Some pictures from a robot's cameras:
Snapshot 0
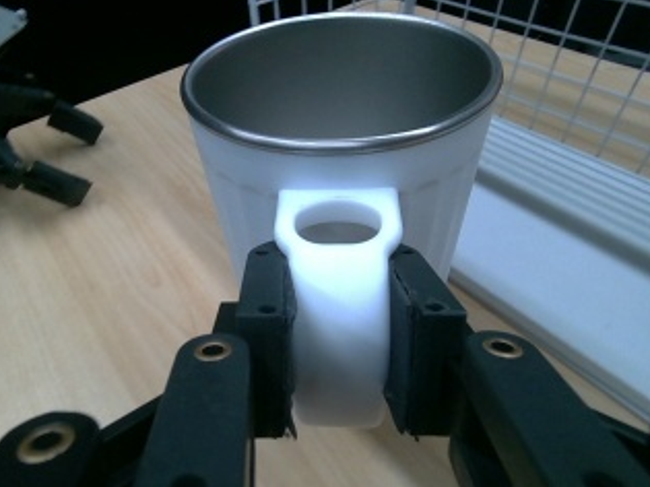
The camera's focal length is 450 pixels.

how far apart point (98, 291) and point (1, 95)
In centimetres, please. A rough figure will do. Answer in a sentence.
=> The vector from point (98, 291) to point (1, 95) has a length of 17 centimetres.
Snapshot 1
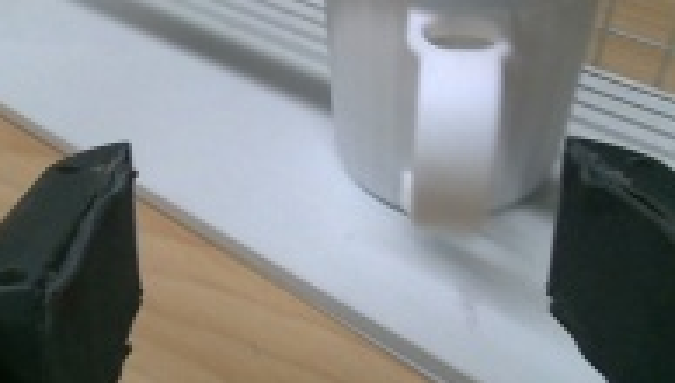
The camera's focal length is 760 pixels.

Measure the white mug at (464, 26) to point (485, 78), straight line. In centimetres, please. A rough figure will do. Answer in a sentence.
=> The distance of the white mug at (464, 26) from point (485, 78) is about 2 centimetres.
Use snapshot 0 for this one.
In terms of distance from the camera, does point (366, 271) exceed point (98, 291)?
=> No.
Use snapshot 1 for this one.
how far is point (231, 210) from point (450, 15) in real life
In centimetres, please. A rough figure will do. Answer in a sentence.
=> In the real scene, point (450, 15) and point (231, 210) are separated by 11 centimetres, point to point.
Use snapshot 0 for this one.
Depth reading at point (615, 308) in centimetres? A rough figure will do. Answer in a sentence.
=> Relative to the camera, point (615, 308) sits at a depth of 23 centimetres.
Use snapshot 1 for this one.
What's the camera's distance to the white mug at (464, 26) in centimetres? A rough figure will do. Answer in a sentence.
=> The image puts the white mug at (464, 26) at a depth of 19 centimetres.
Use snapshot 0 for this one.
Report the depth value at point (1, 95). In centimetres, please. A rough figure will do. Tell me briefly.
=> The distance from the camera to point (1, 95) is 31 centimetres.
